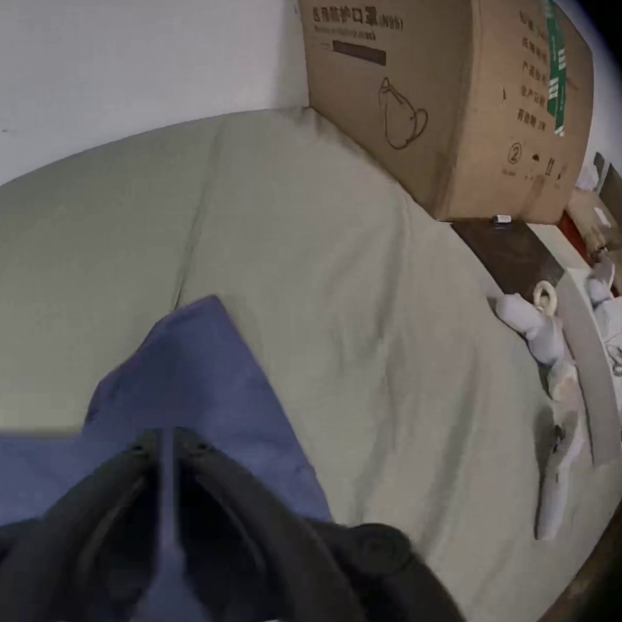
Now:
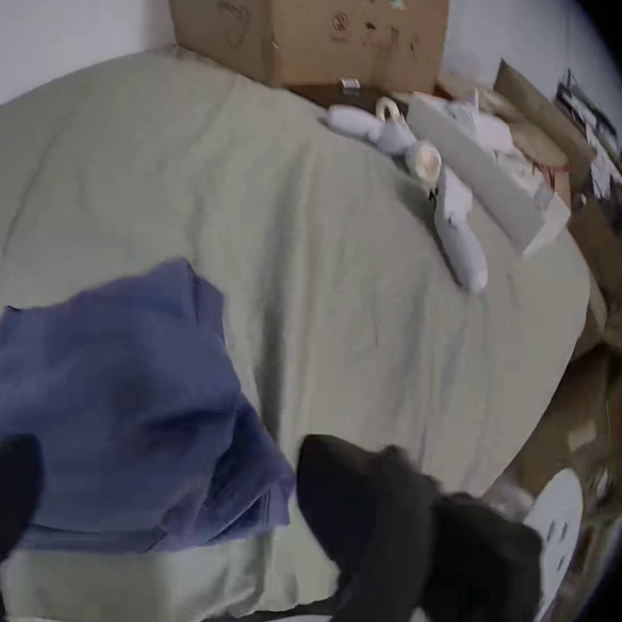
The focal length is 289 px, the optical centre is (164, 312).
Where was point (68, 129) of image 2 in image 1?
[214, 235]
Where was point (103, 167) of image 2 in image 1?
[273, 342]
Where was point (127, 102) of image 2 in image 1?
[283, 207]
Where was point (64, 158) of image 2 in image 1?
[217, 298]
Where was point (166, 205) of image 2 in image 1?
[347, 441]
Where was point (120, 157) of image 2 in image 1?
[294, 331]
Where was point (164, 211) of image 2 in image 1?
[344, 451]
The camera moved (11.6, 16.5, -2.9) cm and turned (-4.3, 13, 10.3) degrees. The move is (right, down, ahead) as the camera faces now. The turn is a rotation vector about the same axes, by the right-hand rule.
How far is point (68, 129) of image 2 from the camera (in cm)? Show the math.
In image 1: (214, 235)
Lens distortion: too large to triangulate
Depth ≈ 39.1 cm
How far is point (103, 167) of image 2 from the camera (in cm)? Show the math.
In image 1: (273, 342)
Lens distortion: too large to triangulate
Depth ≈ 30.7 cm
